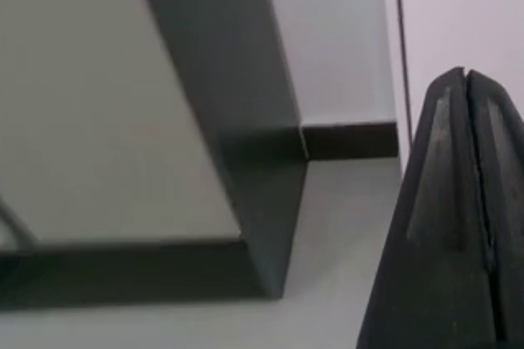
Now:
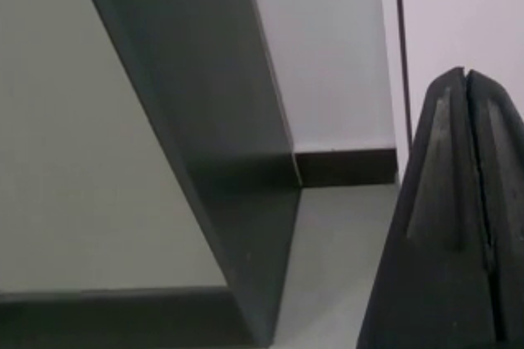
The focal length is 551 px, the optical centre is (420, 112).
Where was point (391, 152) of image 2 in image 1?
[392, 126]
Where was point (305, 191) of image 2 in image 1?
[312, 163]
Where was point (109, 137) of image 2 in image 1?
[141, 89]
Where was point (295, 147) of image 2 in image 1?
[303, 121]
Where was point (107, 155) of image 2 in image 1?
[138, 107]
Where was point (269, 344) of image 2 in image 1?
[279, 296]
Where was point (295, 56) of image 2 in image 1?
[303, 33]
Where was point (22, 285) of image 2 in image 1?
[61, 234]
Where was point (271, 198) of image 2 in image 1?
[280, 168]
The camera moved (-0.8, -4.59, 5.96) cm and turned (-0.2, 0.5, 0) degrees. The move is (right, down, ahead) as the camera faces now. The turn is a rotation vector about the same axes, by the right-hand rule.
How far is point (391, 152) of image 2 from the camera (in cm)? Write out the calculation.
Same point in image 1: (392, 126)
Lens distortion: small
Without the rotation = (392, 126) rotated by (0.2, -0.5, 0) degrees = (387, 124)
Shift in y = 124 - 152 = -28 px
Pixels from centre = 124 - 112 = 12 px
Depth = (focal length · move down - pixels from centre · move ahead) / shift = (551 · (-4.59) - 12 · 5.96) / (-28) = (-2529.09 - 71.52) / (-28) = -2600.61 / (-28) = 92.9 cm
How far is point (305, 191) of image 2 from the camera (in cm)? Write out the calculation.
Same point in image 1: (312, 163)
Lens distortion: small
Without the rotation = (312, 163) rotated by (0.2, -0.5, 0) degrees = (307, 161)
Shift in y = 161 - 191 = -30 px
Pixels from centre = 161 - 112 = 49 px
Depth = (focal length · move down - pixels from centre · move ahead) / shift = (551 · (-4.59) - 49 · 5.96) / (-30) = (-2529.09 - 292.04) / (-30) = -2821.13 / (-30) = 94.0 cm
